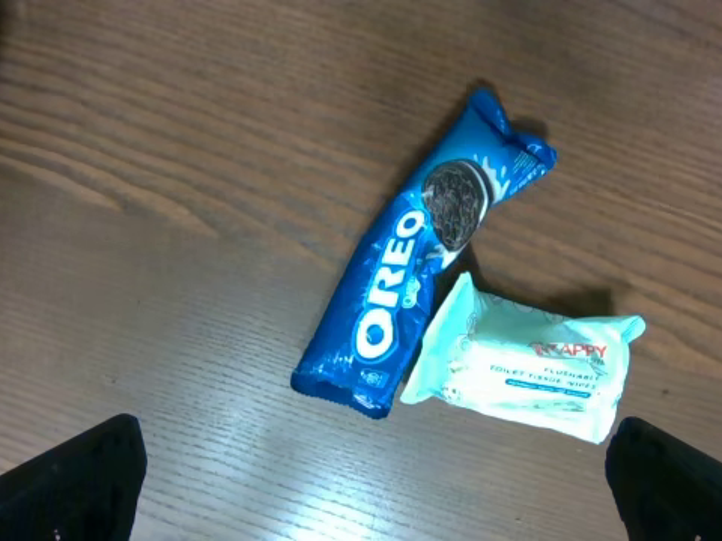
Question: Which way must you shift to be aligned with the blue Oreo pack at (488, 158): left or right?
Answer: right

Question: Which way must you shift to be aligned with the pale green tissue pack at (525, 365): left or right?
Answer: right

Question: In the wrist cam view, is the blue Oreo pack at (488, 158) up or down from where the gripper points, and by how much (cm)?
Answer: 1.2 up

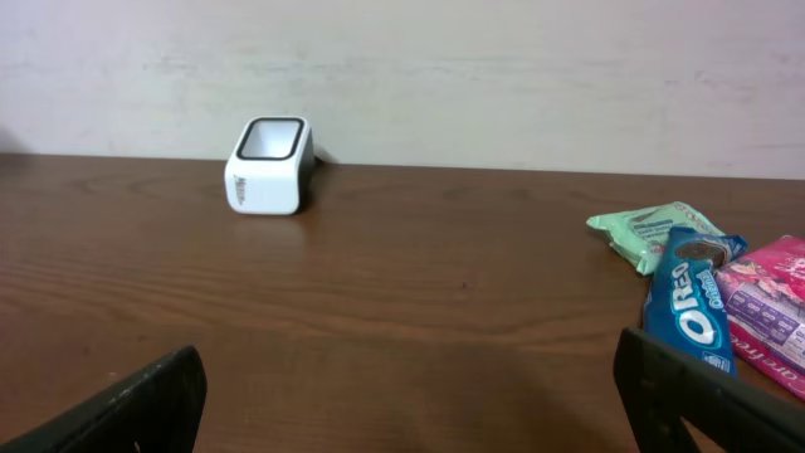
Question: Which way must you shift to be aligned with the mint-green soft pack at (635, 228): left or right?
Answer: right

Question: Which way must you shift to be aligned with the blue Oreo pack at (683, 312): left or right?
Answer: right

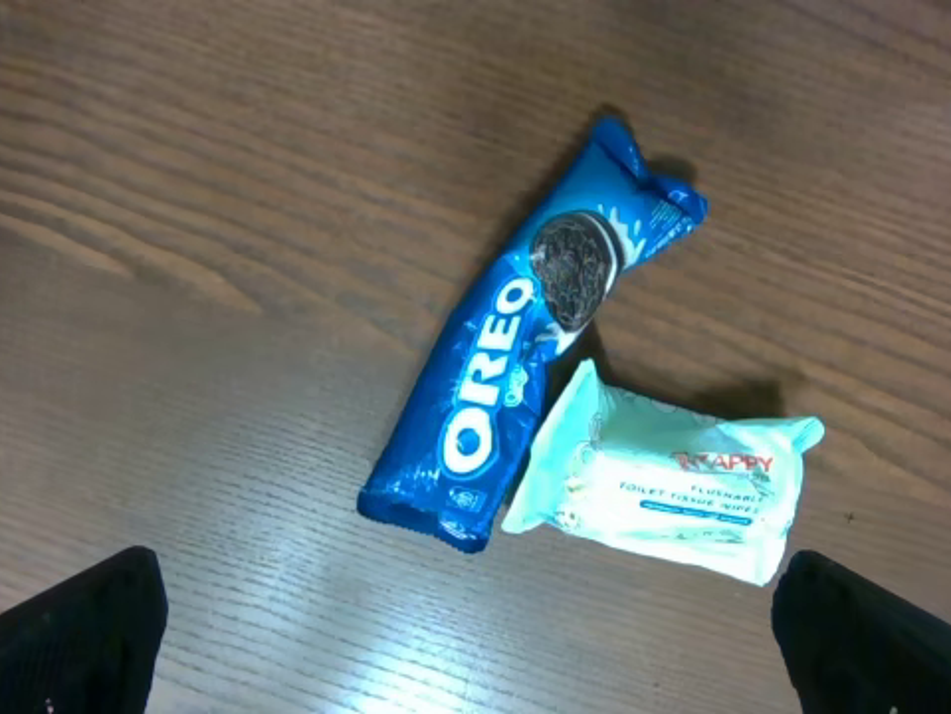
Question: Which way must you shift to be aligned with the packet at (666, 482): left or right?
Answer: right

Question: Which way must you shift to be aligned with the blue Oreo pack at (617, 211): left or right?
Answer: right

